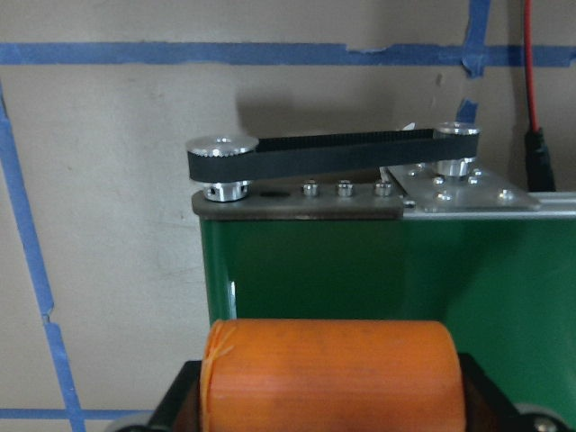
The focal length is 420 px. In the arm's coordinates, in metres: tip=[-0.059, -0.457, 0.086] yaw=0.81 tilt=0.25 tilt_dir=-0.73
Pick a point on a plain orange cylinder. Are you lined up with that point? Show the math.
Plain orange cylinder: at (283, 375)
Going straight down, the gripper lands at: (322, 367)
Offset right in the picture ~ -0.015 m
Offset up in the picture ~ 0.014 m
Picture right, in the arm's axes = (cos(yaw), sin(yaw)) = (cos(0.81), sin(0.81)) = (0.689, 0.724)
Picture up, in the arm's axes = (-sin(yaw), cos(yaw)) = (-0.724, 0.689)
Move = offset right * picture right + offset up * picture up = -0.015 * (0.689, 0.724) + 0.014 * (-0.724, 0.689) = (-0.020, -0.001) m
New position = tip + move = (-0.059, -0.457) + (-0.020, -0.001) = (-0.079, -0.458) m
Distance to move = sqrt((-0.020)**2 + (-0.001)**2) = 0.02002 m
Lined up (within 0.02 m)? 0.02002 >= 0.02, so no
